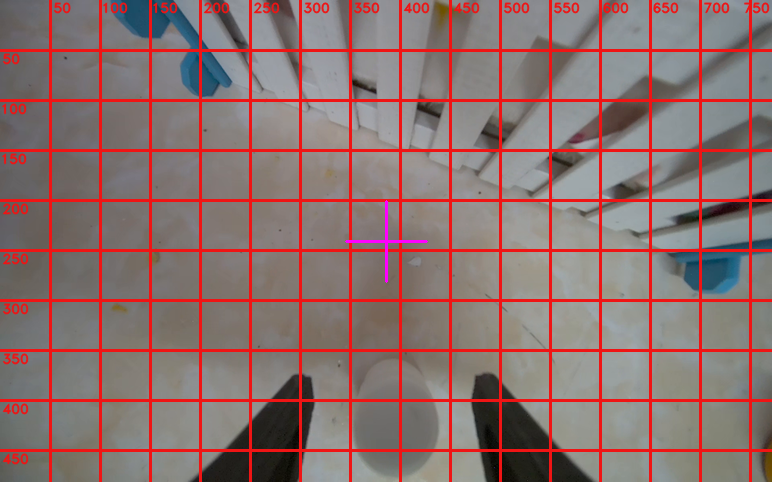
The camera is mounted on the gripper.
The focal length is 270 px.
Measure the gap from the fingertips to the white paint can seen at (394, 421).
0.020 metres
